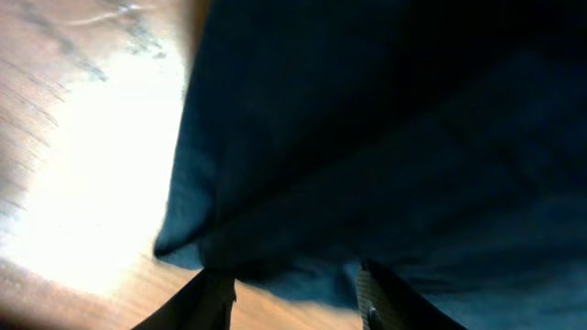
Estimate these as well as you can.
camera to the spot at (119, 240) distance pls Answer: The depth of the spot at (119, 240) is 9.0 centimetres.
Could you check which is nearer to the camera, the spot at (142, 225) or the spot at (319, 301)? Answer: Between the spot at (142, 225) and the spot at (319, 301), the lens is nearest to the spot at (142, 225).
How far does the camera sit from the spot at (304, 15)? Answer: From the viewpoint of this photo, the spot at (304, 15) is 6.3 centimetres away.
What's the range from the camera to the spot at (98, 255)? Answer: The spot at (98, 255) has a depth from the camera of 9.3 centimetres.
In this picture, how far from the camera is the spot at (96, 133)? Answer: The distance from the camera to the spot at (96, 133) is 7.0 centimetres.
